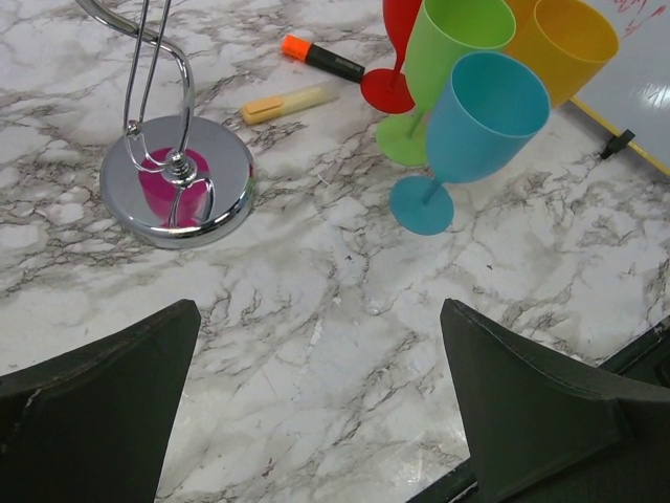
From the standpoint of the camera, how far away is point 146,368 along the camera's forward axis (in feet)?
0.35

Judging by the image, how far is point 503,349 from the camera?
9.6cm

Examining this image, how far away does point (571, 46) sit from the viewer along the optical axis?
393 mm

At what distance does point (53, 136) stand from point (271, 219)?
0.772 ft

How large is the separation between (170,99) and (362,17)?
0.972ft

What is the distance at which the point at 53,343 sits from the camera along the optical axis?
1.095ft

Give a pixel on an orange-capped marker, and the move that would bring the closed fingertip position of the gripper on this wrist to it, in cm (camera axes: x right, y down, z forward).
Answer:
(325,58), offset (-1.0, -26.2, 35.2)

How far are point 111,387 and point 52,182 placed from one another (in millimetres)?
386

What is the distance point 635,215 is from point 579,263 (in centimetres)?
12.5

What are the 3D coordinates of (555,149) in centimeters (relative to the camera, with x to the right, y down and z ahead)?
(28.2, -14.0, 53.0)

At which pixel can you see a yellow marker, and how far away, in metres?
(288, 102), 0.464 metres

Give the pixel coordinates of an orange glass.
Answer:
(571, 42)

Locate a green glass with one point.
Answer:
[461, 42]

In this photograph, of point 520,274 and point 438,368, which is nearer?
point 438,368

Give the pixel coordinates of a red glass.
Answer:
(402, 23)

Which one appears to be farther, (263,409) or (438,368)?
(438,368)

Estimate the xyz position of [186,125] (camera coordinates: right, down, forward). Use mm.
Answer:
(-135, -117, 363)

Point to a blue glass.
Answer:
(487, 115)

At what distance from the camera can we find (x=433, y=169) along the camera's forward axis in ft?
1.19

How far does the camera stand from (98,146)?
41.4 centimetres

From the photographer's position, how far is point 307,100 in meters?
0.47

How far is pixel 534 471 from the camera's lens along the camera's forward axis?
0.08 meters

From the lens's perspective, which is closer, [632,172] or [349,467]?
[349,467]
